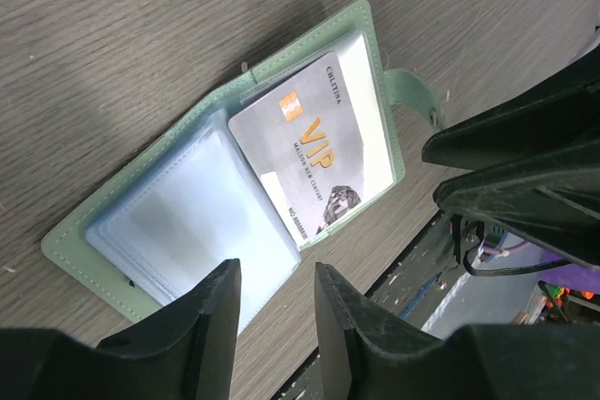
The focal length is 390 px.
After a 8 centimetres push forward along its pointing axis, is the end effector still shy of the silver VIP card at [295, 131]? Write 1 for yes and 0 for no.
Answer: 0
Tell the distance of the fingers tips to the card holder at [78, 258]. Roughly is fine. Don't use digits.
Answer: Seven centimetres.
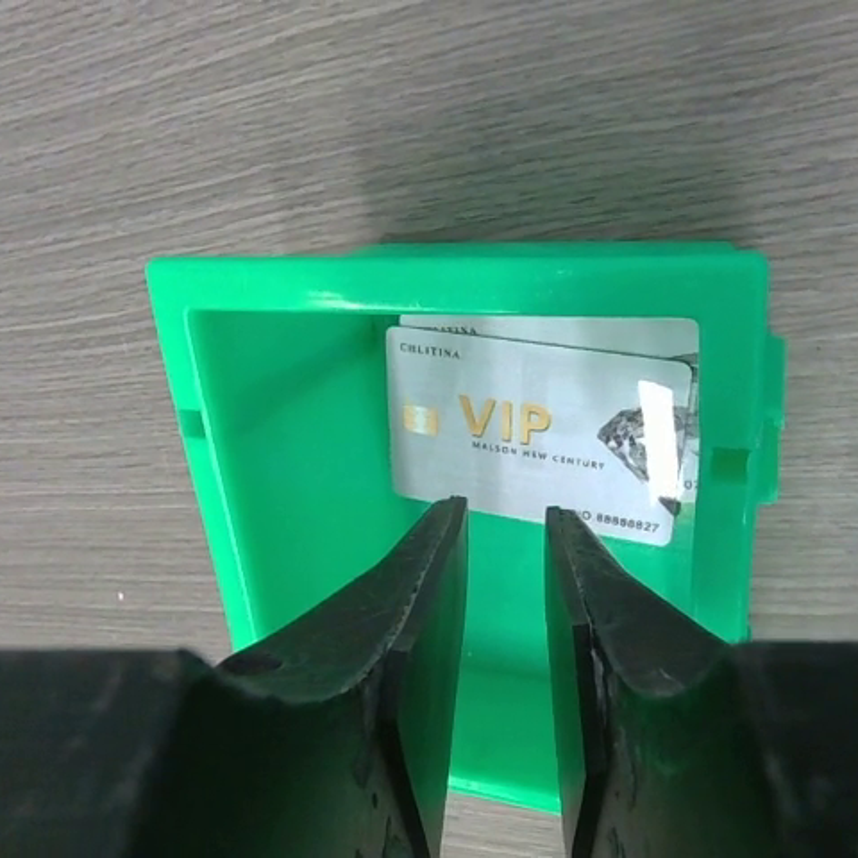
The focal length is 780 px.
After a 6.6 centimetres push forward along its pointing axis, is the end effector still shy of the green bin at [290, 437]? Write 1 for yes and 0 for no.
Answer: 0
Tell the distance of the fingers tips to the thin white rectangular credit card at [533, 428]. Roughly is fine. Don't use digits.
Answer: Seven centimetres.
